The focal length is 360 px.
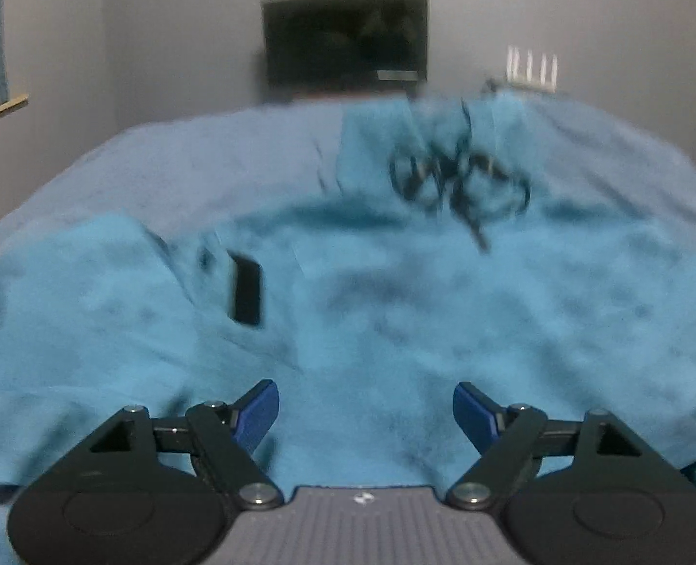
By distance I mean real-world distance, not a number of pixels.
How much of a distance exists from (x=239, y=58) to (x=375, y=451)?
216.7 cm

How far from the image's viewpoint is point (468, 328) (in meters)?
0.27

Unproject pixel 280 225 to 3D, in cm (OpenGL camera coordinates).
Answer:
(-7.3, 6.2, -38.5)

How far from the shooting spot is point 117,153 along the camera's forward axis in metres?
0.71

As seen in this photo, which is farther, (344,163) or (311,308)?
(344,163)

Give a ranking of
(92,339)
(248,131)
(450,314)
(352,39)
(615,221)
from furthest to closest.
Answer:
(352,39), (248,131), (615,221), (450,314), (92,339)

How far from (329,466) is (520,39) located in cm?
211.2

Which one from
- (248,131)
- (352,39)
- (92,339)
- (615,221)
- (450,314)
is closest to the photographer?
(92,339)

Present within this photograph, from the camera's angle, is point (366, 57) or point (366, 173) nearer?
point (366, 173)

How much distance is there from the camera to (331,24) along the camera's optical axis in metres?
1.48

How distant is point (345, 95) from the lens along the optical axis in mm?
1647

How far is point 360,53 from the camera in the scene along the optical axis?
1.58 metres

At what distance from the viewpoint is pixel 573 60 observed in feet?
4.71

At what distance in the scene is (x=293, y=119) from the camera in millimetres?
765

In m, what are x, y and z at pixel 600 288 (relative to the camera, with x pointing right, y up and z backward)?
(0.266, -0.003, -0.315)

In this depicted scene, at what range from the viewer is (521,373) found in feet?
0.77

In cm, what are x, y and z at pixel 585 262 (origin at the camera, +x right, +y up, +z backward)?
(27.1, 2.6, -35.0)

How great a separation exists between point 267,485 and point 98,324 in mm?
234

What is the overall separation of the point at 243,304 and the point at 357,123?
387mm

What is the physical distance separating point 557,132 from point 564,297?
667mm

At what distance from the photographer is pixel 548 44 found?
56.02 inches

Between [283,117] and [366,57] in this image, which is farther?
[366,57]

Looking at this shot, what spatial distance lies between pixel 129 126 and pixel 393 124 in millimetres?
2279
